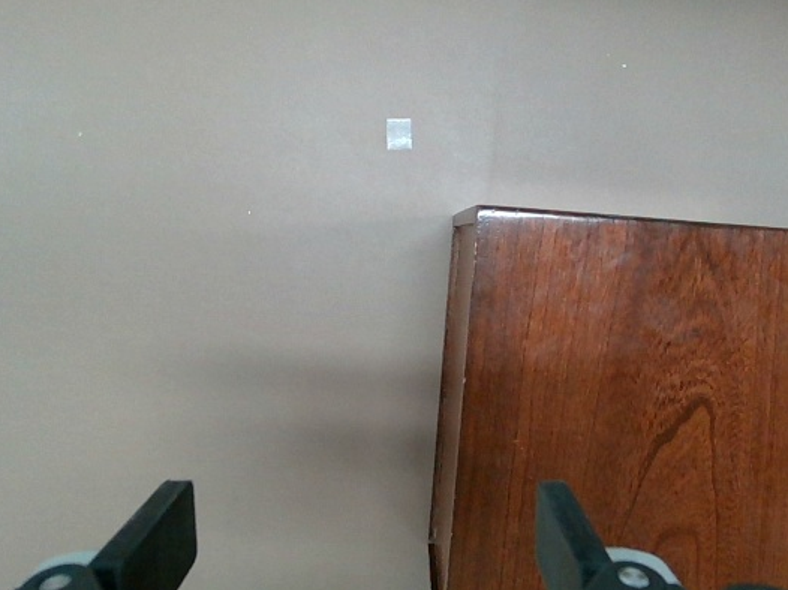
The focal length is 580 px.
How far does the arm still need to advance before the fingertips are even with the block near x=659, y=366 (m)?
0.211 m
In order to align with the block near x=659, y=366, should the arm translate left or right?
Right
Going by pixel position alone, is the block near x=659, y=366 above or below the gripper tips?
Above
